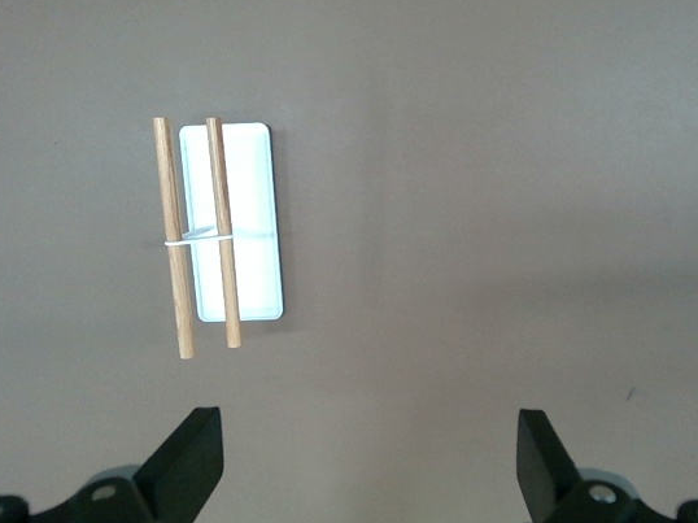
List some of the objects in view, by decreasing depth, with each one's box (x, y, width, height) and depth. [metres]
wooden stick: [153, 117, 42, 242]; 0.503 m
wooden stick: [206, 118, 35, 230]; 0.492 m

